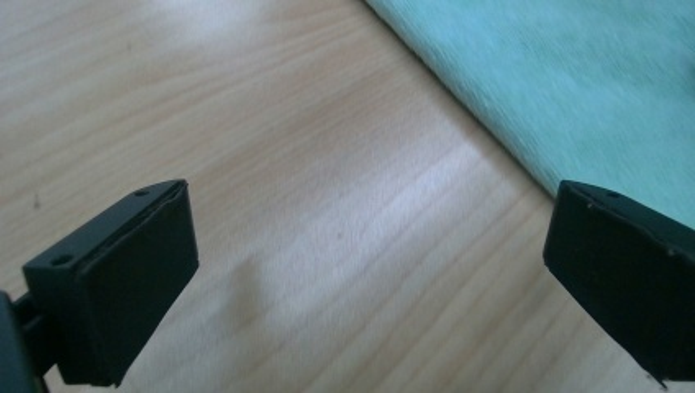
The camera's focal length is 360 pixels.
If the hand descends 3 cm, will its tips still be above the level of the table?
Nope.

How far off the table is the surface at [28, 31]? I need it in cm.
0.0 cm.

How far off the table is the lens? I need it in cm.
11.8 cm.

